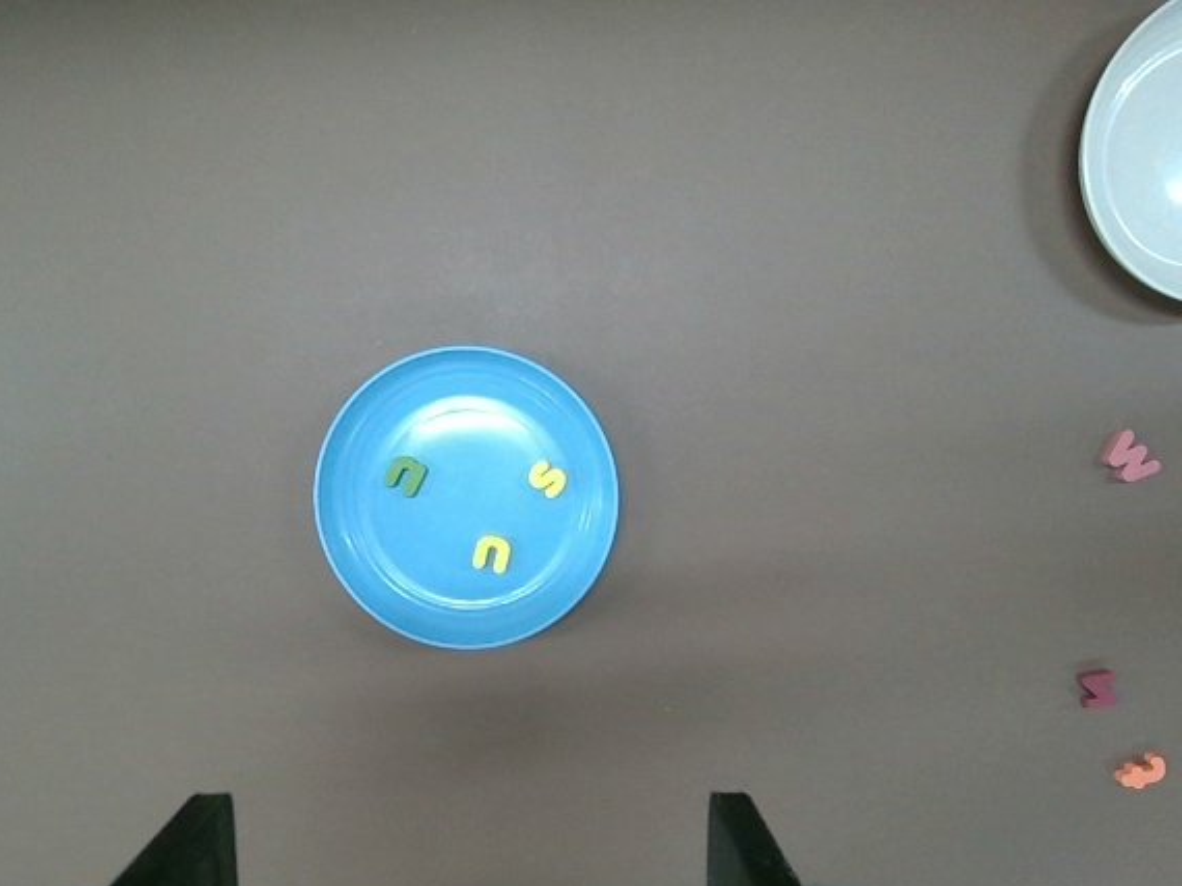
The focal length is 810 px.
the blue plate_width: 7.8 inches
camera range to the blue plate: 21.3 inches
